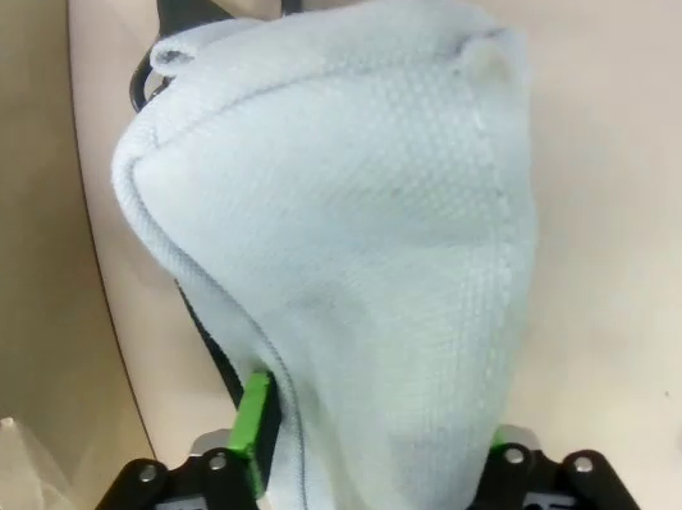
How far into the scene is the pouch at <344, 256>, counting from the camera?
About 99 millimetres from the camera.
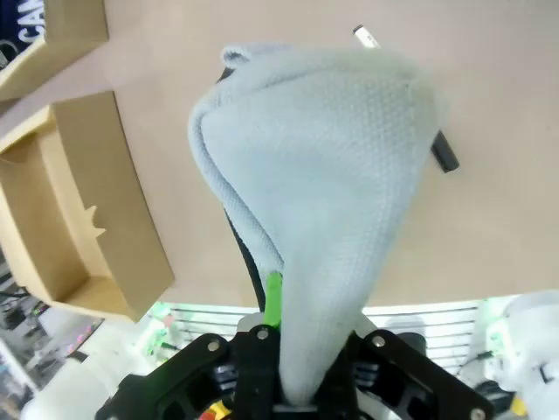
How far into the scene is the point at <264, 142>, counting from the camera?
About 90 millimetres from the camera.
